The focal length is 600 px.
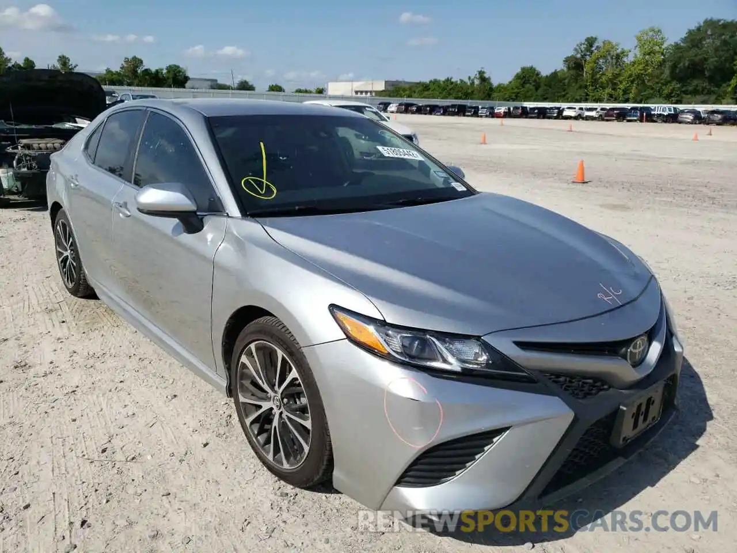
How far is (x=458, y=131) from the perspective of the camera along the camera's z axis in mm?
35500

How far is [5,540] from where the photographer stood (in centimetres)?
242

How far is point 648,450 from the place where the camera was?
2971 millimetres

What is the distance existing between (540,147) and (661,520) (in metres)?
22.2

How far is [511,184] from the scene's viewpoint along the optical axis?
12156 millimetres

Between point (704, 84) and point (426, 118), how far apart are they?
140 ft

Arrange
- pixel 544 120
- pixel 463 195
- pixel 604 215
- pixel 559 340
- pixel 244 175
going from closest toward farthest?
pixel 559 340 → pixel 244 175 → pixel 463 195 → pixel 604 215 → pixel 544 120

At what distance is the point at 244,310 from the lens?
2729mm

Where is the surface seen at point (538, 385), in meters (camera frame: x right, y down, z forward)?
(0.60, 0.38, 2.11)

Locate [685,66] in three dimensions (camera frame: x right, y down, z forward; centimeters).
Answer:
(4180, -2768, 7938)

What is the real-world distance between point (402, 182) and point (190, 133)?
1231mm

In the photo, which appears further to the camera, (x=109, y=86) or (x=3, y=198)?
(x=109, y=86)

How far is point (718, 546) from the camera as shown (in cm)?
237

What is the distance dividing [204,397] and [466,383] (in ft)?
6.60

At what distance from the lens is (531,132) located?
1373 inches

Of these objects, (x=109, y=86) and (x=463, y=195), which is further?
(x=109, y=86)

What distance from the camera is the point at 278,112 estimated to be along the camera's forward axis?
3695 mm

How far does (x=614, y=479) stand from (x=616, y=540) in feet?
1.30

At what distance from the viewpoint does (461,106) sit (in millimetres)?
65312

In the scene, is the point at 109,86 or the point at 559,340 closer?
the point at 559,340

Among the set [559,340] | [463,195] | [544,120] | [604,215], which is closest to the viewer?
[559,340]

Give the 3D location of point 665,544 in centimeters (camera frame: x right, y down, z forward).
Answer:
(118, 106, 239)

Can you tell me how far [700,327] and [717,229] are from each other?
4133mm
